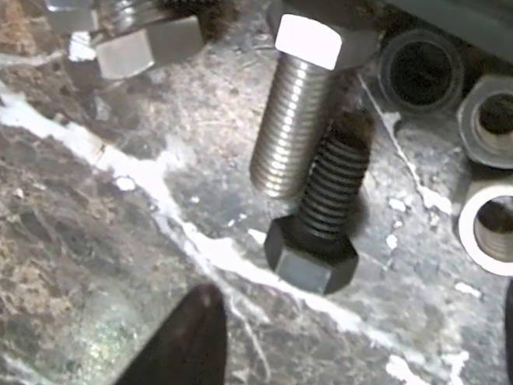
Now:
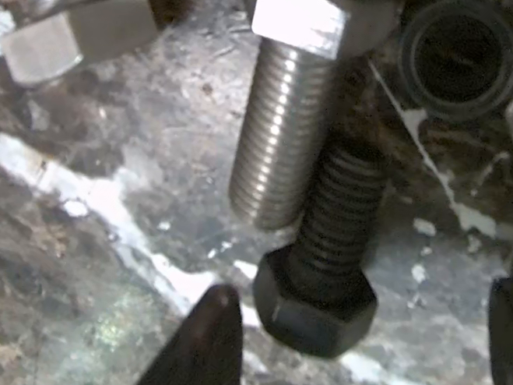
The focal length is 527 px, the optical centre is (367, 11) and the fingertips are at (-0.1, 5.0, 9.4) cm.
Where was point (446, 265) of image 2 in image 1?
[413, 235]
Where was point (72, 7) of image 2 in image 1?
[147, 26]
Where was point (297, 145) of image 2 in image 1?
[304, 133]
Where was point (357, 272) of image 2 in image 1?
[345, 236]
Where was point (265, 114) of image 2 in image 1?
[280, 109]
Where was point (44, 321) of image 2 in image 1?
[92, 277]
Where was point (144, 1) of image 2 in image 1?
[196, 24]
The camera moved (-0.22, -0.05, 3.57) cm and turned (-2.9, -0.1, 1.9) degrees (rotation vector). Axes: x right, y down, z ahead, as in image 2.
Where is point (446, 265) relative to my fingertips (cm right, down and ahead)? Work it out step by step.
Match in image 1: (413, 235)
Lens distortion: small
Corrected for the turn = (413, 235) rotated by (2.9, 0.1, -1.9) degrees = (420, 203)
Disparity in y = 203 - 265 = -62 px
Pixels from centre = 203 - 11 = 192 px
Depth = (focal length · move down - pixels from centre · move ahead) / disparity = (527 · (-0.05) - 192 · 3.57) / (-62) = (-26.35 - 685.44) / (-62) = -711.79 / (-62) = 11.5 cm
Right of the camera ≈ 1.7 cm
Down from the camera ≈ 5.2 cm
Offset = (right, down, depth) - fingertips = (1.7, 5.2, 11.5) - (-0.1, 5.0, 9.4) = (1.8, 0.2, 2.1) cm
Is that point where the fingertips would close? no
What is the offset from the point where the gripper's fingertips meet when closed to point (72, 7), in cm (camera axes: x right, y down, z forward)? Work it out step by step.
Match in image 1: (147, 26)
Lens distortion: small
Corrected for the turn = (147, 26) rotated by (2.9, 0.1, -1.9) degrees = (148, 7)
Disparity in x = 148 - 72 = 76 px
Pixels from centre = 148 - 367 = -219 px
Depth = (focal length · move right - pixels from centre · move ahead) / disparity = (527 · (-0.22) - (-219) · 3.57) / 76 = (-115.94 - (-781.83)) / 76 = 665.89 / 76 = 8.8 cm
Right of the camera = (x - centre x) · depth / focal length = (72 - 367) · 8.8 / 527 = -4.9 cm
Down from the camera = (y - centre y) · depth / focal length = (7 - 11) · 8.8 / 527 = -0.1 cm
Offset = (right, down, depth) - fingertips = (-4.9, -0.1, 8.8) - (-0.1, 5.0, 9.4) = (-4.8, -5.1, -0.6) cm
Is that point where the fingertips would close? no
